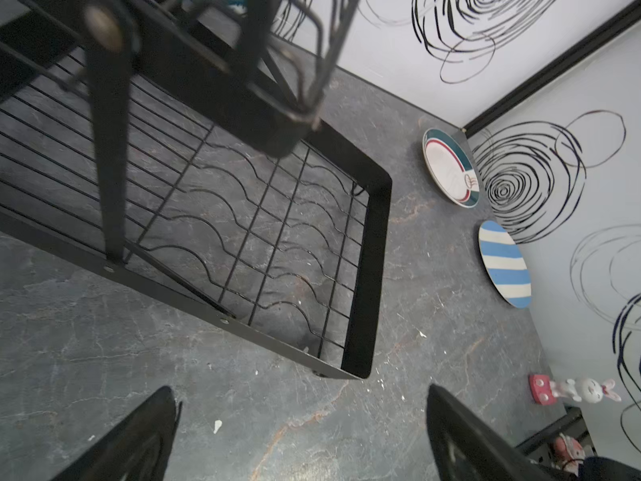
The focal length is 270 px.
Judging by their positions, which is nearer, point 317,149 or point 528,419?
point 317,149

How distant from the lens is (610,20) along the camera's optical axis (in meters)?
0.640

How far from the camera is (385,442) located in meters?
0.342

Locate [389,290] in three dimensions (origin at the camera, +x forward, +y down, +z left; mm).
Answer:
(436, 75, -107)

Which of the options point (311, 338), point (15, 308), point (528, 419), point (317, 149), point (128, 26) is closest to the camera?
point (128, 26)

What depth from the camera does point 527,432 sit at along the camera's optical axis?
1.672ft

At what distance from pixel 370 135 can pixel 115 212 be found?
1.675 ft

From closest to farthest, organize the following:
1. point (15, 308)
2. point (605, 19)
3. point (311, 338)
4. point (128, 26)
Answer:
point (128, 26), point (15, 308), point (311, 338), point (605, 19)

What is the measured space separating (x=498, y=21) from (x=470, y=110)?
237 millimetres

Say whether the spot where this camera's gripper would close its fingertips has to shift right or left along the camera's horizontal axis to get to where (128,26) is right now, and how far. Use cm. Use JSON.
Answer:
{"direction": "left", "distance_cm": 3.7}

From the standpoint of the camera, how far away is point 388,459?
33.7 centimetres

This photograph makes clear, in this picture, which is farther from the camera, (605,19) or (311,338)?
(605,19)

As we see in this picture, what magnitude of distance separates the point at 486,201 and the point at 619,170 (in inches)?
9.40

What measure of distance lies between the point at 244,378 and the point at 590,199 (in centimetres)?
81.9

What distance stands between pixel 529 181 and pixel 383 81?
460 millimetres

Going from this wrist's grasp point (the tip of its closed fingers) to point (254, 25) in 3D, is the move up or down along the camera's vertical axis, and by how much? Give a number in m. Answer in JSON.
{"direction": "up", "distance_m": 0.096}

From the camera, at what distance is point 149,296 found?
0.743 feet

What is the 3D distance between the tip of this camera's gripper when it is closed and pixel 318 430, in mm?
254

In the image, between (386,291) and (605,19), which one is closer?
(386,291)

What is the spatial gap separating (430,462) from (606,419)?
512 millimetres

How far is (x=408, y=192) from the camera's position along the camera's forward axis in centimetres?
56.5

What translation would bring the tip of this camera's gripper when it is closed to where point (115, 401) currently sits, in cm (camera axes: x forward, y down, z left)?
(11.9, 7.4, 16.5)

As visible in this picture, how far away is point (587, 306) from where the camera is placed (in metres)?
0.643

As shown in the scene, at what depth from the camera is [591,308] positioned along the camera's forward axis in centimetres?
63.8

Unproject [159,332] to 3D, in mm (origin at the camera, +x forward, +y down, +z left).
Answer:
(245, 82, 155)

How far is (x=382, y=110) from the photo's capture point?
62.1cm

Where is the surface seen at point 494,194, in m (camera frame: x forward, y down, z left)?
(0.821, -0.125, -0.502)
